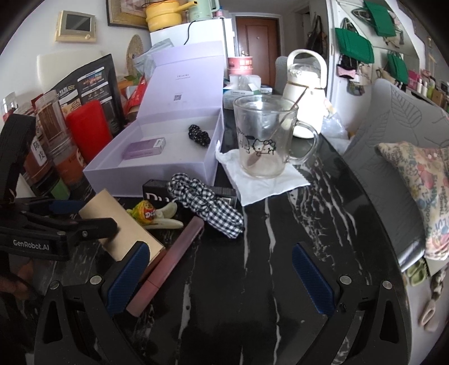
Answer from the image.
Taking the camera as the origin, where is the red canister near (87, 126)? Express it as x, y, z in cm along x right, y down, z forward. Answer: (-30.0, -14.8, 28.4)
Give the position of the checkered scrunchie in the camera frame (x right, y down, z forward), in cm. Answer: (-3.2, 0.0, 17.4)
